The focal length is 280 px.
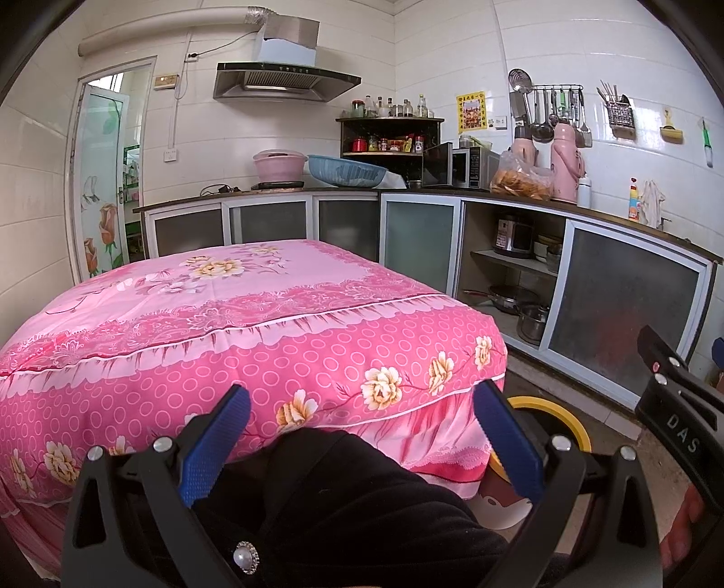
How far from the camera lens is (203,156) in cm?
146.4

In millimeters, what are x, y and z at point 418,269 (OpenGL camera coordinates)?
(313, 209, -1520)

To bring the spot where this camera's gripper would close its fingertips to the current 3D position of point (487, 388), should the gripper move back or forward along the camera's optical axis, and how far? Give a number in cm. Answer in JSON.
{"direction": "back", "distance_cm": 3.6}

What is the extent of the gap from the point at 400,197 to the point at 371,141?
0.861 metres

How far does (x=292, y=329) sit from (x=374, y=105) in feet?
7.665

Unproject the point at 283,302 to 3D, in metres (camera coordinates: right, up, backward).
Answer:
(-0.113, 0.007, -0.389)

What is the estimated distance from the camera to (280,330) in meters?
0.296

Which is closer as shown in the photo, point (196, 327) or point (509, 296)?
point (196, 327)

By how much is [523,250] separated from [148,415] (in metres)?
1.519

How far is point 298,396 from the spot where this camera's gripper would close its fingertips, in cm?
11.9

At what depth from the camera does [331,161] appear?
144.6 centimetres

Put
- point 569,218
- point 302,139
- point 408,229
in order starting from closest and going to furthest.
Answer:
point 569,218, point 408,229, point 302,139

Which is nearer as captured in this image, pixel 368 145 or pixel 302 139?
pixel 302 139

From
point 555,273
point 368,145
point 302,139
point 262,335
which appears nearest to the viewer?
point 262,335

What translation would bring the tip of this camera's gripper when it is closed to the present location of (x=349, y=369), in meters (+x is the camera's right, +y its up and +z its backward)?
(-0.012, -0.024, -0.130)

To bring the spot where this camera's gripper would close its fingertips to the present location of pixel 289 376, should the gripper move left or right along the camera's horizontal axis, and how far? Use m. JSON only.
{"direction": "left", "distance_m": 0.063}

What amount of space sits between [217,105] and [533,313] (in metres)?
2.318

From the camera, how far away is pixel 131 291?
422mm

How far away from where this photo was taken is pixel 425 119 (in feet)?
5.587

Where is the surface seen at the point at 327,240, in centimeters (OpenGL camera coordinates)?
(-20.7, 39.7, -162.3)

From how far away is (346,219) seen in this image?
64.49 inches

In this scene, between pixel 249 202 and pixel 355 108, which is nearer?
pixel 249 202

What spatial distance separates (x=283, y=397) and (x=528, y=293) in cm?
160.5

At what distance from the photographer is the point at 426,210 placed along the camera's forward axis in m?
1.364

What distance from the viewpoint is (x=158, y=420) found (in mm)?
166

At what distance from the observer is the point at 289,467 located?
185mm

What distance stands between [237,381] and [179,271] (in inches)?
18.91
